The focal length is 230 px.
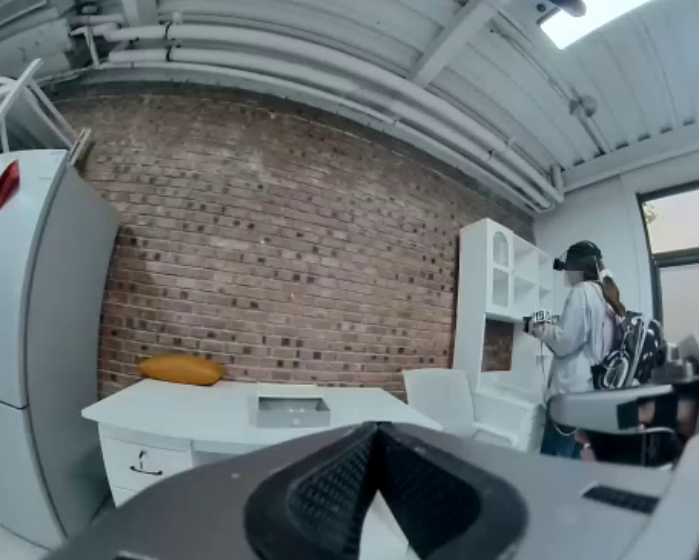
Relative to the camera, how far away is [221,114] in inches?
48.81

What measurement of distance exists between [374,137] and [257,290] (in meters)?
1.333

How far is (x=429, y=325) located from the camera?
58.62 inches

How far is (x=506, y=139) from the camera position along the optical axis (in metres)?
1.720

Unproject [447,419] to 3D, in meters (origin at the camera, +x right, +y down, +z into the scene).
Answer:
(0.523, 0.742, 1.037)

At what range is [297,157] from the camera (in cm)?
136.2

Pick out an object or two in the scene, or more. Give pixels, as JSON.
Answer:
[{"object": "grey fridge", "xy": [29, 333]}]

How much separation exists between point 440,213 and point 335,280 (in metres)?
0.988

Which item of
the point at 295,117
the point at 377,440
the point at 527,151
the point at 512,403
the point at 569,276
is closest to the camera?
the point at 377,440

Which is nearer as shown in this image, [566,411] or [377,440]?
[377,440]

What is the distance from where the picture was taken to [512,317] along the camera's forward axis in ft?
4.451

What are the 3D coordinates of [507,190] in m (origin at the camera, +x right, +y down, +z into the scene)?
(1.471, -0.896, 1.872)

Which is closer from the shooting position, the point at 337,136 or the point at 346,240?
the point at 346,240

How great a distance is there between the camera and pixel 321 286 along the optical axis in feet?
4.225

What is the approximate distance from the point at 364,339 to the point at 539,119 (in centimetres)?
233.8

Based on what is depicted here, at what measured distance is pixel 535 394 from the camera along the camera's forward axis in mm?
1075

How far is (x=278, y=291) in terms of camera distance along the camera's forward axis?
3.966 feet

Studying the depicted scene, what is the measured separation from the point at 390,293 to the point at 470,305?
0.548m
